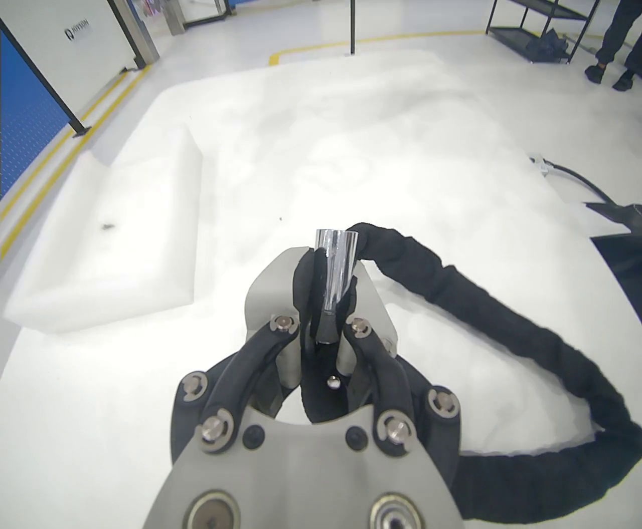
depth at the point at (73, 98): 1.94 metres.
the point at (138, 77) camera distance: 2.55 metres.
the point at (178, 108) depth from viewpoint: 0.45 metres.
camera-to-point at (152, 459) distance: 0.16 metres.
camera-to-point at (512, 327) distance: 0.16 metres.
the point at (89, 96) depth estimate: 2.10 metres.
